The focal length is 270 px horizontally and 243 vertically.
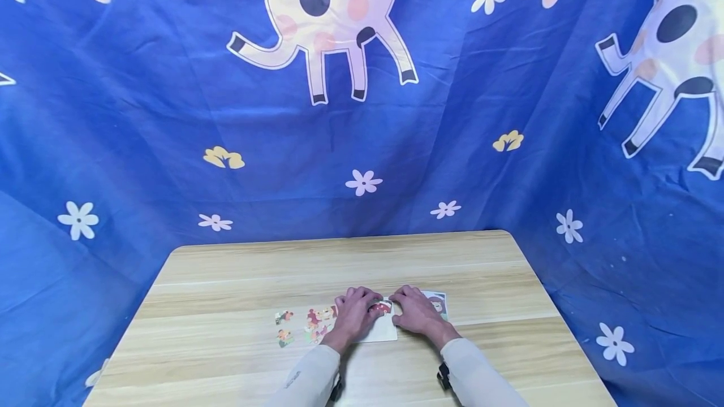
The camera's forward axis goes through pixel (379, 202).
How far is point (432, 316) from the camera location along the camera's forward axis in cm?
54.8

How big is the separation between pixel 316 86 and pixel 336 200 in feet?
0.984

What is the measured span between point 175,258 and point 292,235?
299 mm

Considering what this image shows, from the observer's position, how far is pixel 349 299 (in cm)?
60.4

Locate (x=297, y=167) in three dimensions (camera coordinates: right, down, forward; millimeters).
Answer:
(-179, -85, 583)

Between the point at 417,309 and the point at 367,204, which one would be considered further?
the point at 367,204

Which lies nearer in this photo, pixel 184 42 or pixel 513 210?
pixel 184 42

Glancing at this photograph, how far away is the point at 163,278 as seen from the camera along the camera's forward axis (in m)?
0.664

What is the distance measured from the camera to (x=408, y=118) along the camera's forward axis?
1.672 feet

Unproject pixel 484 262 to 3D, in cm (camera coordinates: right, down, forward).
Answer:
(30.5, 19.3, 77.4)

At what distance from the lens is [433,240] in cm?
83.5

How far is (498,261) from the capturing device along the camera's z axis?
780 mm

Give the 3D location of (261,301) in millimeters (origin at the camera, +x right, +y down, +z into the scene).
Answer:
(-282, 264, 641)

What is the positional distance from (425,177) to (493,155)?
17.0 centimetres

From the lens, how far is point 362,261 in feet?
2.483

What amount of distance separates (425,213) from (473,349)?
391 mm

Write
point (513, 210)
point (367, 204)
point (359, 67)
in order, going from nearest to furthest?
point (359, 67), point (367, 204), point (513, 210)

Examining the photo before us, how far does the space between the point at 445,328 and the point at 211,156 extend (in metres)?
0.585

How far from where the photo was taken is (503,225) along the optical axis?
2.789ft

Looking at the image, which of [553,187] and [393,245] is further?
[393,245]

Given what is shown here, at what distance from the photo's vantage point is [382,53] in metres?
0.452

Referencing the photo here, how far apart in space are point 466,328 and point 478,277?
6.21 inches

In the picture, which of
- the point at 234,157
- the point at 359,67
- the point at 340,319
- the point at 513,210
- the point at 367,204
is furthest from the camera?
the point at 513,210
